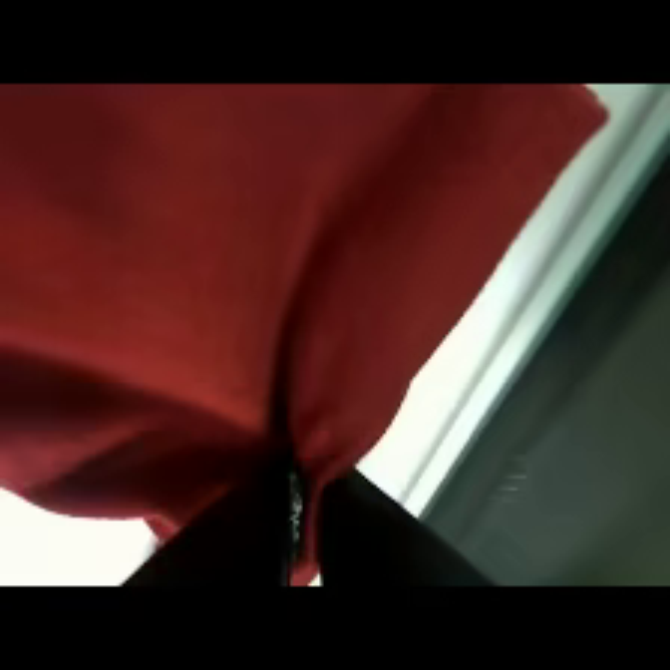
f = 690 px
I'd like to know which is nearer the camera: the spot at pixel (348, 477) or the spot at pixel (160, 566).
the spot at pixel (160, 566)
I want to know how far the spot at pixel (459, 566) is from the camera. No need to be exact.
approximately 10 cm
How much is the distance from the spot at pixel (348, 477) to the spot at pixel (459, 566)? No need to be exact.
approximately 4 cm
